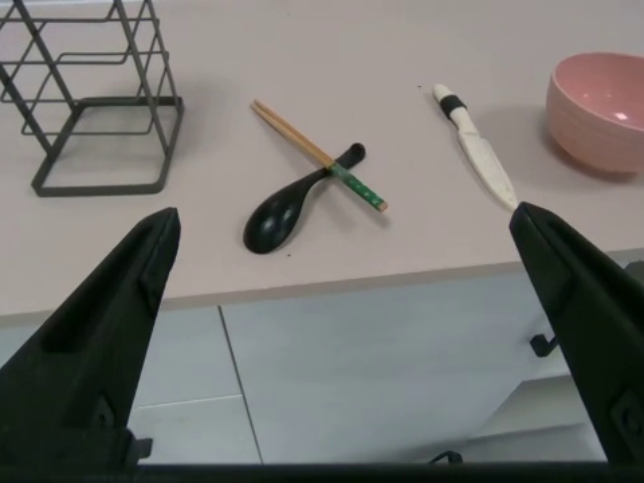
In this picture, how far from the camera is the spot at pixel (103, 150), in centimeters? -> Roughly 44.5 centimeters.
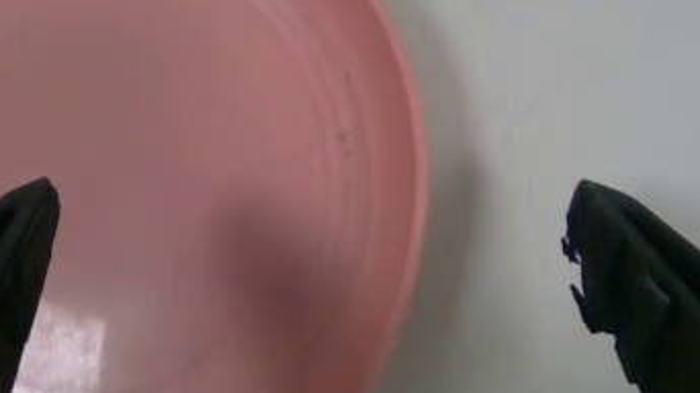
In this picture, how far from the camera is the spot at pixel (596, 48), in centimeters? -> Roughly 16.6 centimeters.
